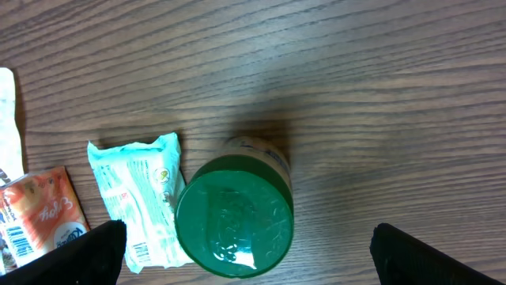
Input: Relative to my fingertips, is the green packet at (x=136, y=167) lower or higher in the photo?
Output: Higher.
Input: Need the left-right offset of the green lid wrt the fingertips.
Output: 0.8 centimetres left.
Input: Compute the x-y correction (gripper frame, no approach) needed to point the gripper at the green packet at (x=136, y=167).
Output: 8.9 centimetres left and 2.9 centimetres down.
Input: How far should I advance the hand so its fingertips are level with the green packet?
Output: Around 9.8 centimetres.
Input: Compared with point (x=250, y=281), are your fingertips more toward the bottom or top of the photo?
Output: Top.
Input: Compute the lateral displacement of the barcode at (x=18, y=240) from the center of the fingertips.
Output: 17.7 centimetres left.
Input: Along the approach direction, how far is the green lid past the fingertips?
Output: Around 3.2 centimetres.
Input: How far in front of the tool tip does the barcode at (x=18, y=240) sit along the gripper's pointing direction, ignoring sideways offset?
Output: Around 7.2 centimetres.
